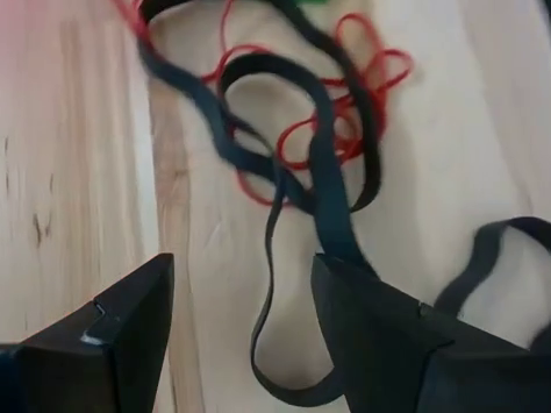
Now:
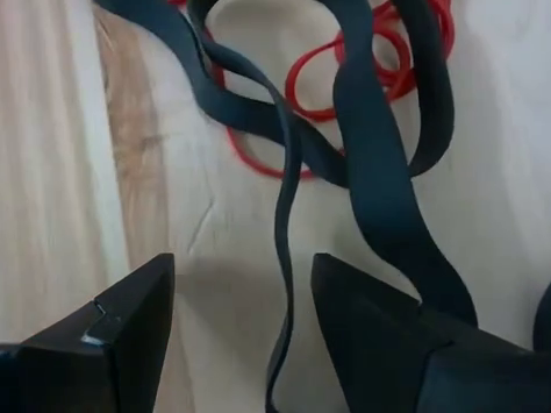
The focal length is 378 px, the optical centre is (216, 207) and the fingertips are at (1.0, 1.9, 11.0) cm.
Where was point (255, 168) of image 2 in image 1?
[252, 197]
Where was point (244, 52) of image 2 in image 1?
[250, 119]
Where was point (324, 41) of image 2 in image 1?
[304, 118]
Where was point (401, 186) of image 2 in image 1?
[348, 216]
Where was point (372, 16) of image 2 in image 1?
[333, 105]
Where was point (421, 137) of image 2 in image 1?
[365, 185]
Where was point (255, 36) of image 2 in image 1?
[258, 109]
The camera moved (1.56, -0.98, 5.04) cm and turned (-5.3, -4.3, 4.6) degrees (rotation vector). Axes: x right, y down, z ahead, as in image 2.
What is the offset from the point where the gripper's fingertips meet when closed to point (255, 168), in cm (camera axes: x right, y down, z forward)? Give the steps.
Match in image 1: (252, 197)
Lens distortion: small
Without the rotation = (252, 197) rotated by (5.3, 4.3, -4.6) degrees = (279, 157)
Parallax in x = 279 - 255 = 24 px
Pixels from centre = 279 - 216 = 63 px
Depth = (focal length · move right - pixels from centre · move ahead) / parallax = (378 · 1.56 - 63 · 5.04) / 24 = (589.68 - 317.52) / 24 = 272.16 / 24 = 11.3 cm
Right of the camera = (x - centre x) · depth / focal length = (255 - 216) · 11.3 / 378 = 1.2 cm
Down from the camera = (y - centre y) · depth / focal length = (168 - 207) · 11.3 / 378 = -1.2 cm
Offset = (right, down, depth) - fingertips = (1.2, -1.2, 11.3) - (1.0, 1.9, 11.0) = (0.2, -3.1, 0.3) cm
Is that point where the fingertips would close? no
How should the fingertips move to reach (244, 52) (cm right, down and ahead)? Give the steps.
Match in image 1: (250, 119)
Lens distortion: small
Without the rotation = (250, 119) rotated by (5.3, 4.3, -4.6) degrees = (271, 77)
Parallax in x = 271 - 244 = 27 px
Pixels from centre = 271 - 216 = 55 px
Depth = (focal length · move right - pixels from centre · move ahead) / parallax = (378 · 1.56 - 55 · 5.04) / 27 = (589.68 - 277.2) / 27 = 312.48 / 27 = 11.6 cm
Right of the camera = (x - centre x) · depth / focal length = (244 - 216) · 11.6 / 378 = 0.9 cm
Down from the camera = (y - centre y) · depth / focal length = (52 - 207) · 11.6 / 378 = -4.8 cm
Offset = (right, down, depth) - fingertips = (0.9, -4.8, 11.6) - (1.0, 1.9, 11.0) = (-0.1, -6.7, 0.6) cm
Is that point where the fingertips would close? no
